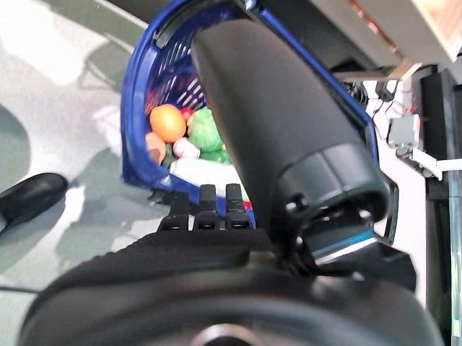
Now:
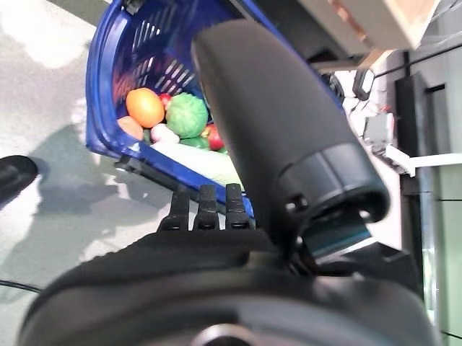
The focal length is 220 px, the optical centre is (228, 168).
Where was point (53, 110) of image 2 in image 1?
[81, 128]
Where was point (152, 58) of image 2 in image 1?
[176, 76]
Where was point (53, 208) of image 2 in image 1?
[83, 222]
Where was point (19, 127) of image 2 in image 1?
[50, 146]
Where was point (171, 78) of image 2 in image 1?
[193, 94]
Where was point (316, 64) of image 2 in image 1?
[340, 73]
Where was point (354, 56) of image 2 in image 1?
[383, 67]
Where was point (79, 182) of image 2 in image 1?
[106, 195]
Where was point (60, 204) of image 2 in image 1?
[89, 217]
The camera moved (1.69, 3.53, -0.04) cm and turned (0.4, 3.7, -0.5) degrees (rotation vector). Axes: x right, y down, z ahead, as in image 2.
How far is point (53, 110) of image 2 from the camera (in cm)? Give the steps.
Match in image 1: (81, 128)
Lens distortion: small
With the camera's turn undone = (81, 128) rotated by (-0.4, -3.7, 0.5) degrees = (60, 126)
Disparity in y = 126 − 110 = 16 px
Pixels from centre = 126 − 168 = -42 px
Depth = (focal length × move down − pixels from centre × move ahead) / disparity = (220 × 3.53 − (-42) × (-0.04)) / 16 = (776.6 − 1.68) / 16 = 774.92 / 16 = 48.4 cm
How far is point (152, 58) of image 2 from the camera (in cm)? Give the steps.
Match in image 1: (176, 76)
Lens distortion: small
With the camera's turn undone = (176, 76) rotated by (-0.4, -3.7, 0.5) degrees = (162, 76)
Disparity in y = 76 − 58 = 18 px
Pixels from centre = 76 − 168 = -92 px
Depth = (focal length × move down − pixels from centre × move ahead) / disparity = (220 × 3.53 − (-92) × (-0.04)) / 18 = (776.6 − 3.68) / 18 = 772.92 / 18 = 42.9 cm
